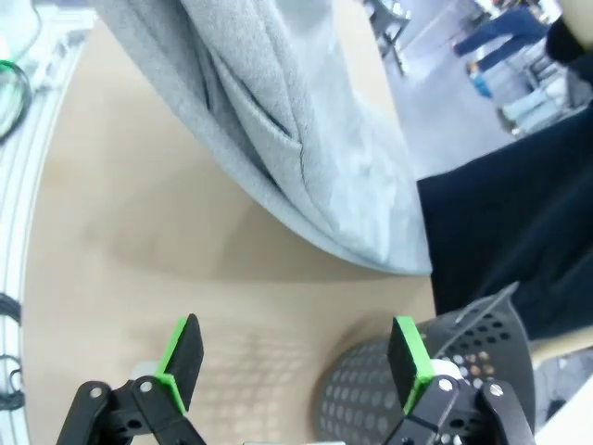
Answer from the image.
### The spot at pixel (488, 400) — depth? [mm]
76 mm

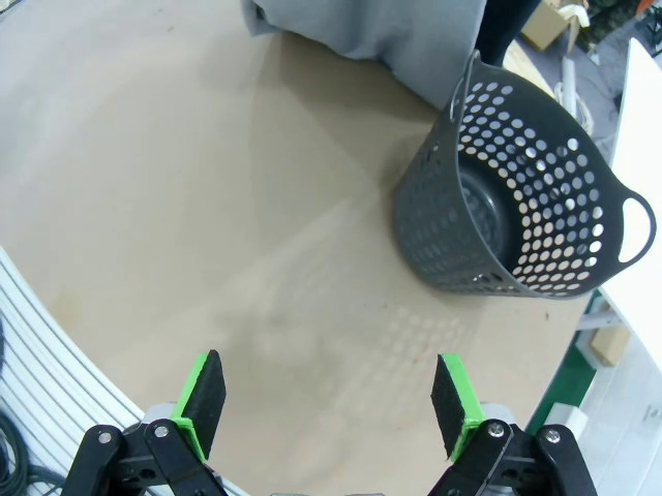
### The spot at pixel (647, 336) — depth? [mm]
590 mm

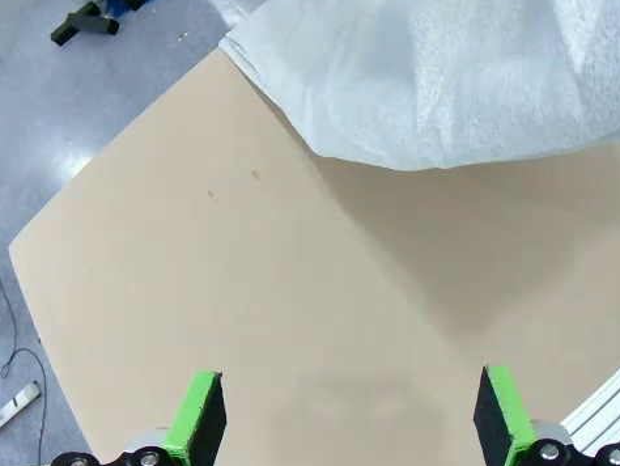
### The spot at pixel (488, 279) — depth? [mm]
430 mm

